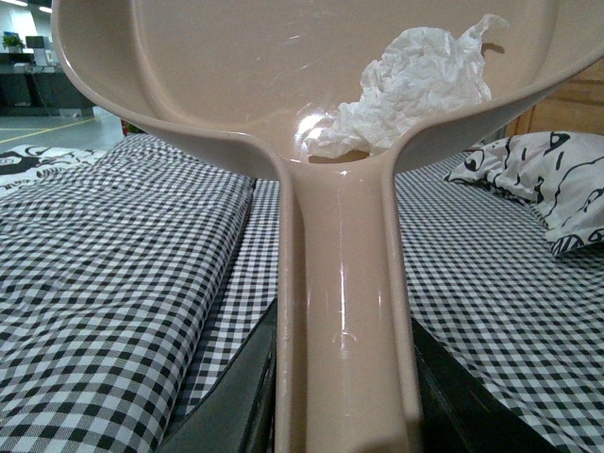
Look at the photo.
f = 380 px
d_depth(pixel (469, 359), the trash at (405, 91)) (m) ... 0.34
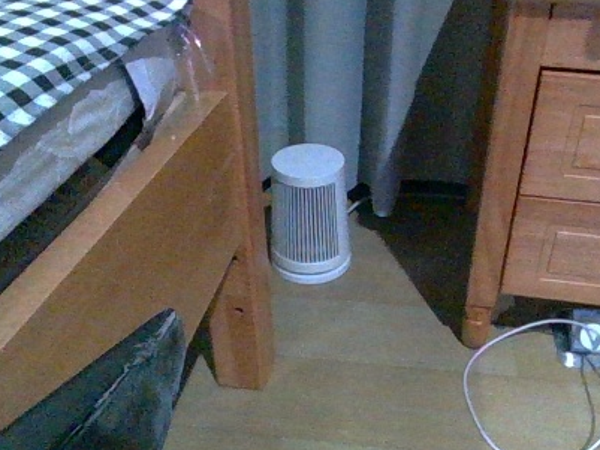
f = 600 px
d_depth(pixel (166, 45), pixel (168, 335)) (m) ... 0.35
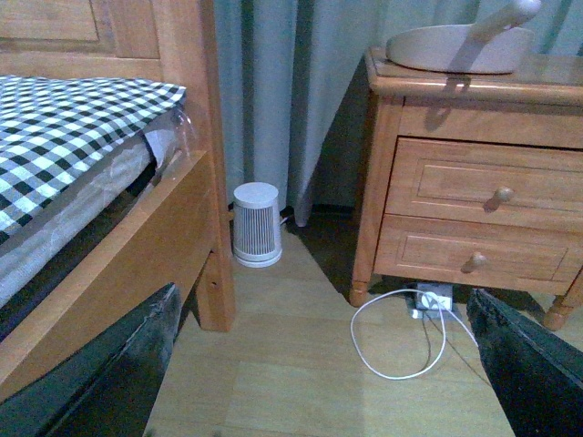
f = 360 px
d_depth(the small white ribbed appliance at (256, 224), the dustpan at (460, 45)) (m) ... 0.32
